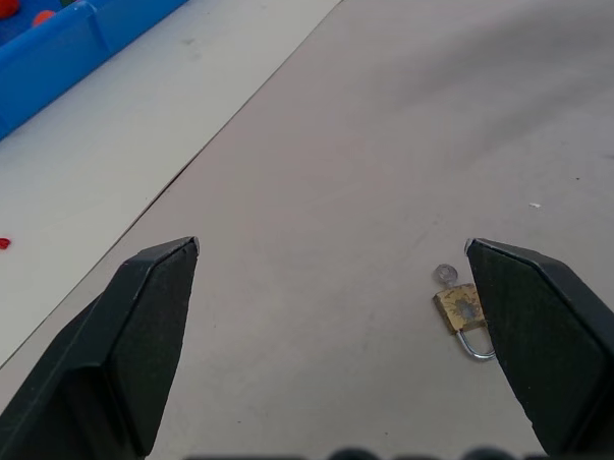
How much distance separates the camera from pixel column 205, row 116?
31.0 cm
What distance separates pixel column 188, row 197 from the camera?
26.1 cm
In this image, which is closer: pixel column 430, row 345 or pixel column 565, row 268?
pixel column 565, row 268
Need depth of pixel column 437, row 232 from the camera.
23.5 cm
